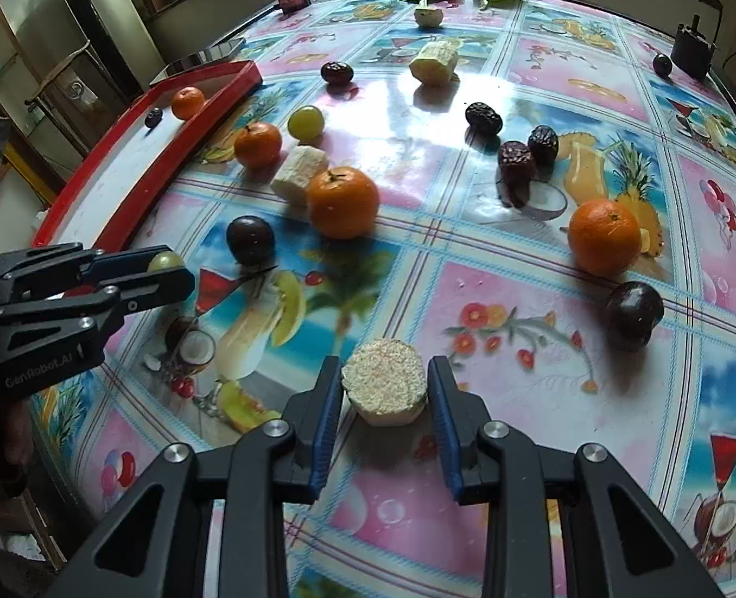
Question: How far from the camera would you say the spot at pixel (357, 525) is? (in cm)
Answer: roughly 10.7 cm

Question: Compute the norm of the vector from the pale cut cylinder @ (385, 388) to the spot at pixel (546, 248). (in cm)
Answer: roughly 10.1 cm

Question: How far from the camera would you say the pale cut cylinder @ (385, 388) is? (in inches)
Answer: roughly 4.2 in

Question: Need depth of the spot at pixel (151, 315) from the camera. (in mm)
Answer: roughly 174 mm

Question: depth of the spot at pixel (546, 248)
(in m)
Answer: roughly 0.141 m

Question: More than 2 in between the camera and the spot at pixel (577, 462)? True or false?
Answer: true

